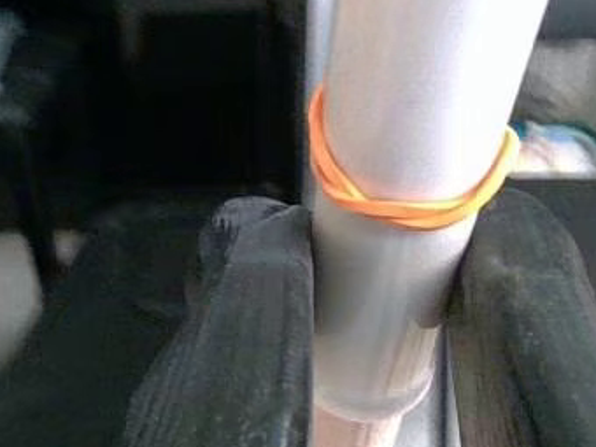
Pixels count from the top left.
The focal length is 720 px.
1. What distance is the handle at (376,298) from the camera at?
90 mm
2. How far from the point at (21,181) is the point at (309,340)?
915 mm
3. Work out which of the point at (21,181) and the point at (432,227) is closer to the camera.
The point at (432,227)
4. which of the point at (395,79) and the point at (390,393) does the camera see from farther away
The point at (390,393)
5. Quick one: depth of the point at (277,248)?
86 mm
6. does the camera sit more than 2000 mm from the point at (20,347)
No
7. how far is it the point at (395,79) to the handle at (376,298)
32 mm
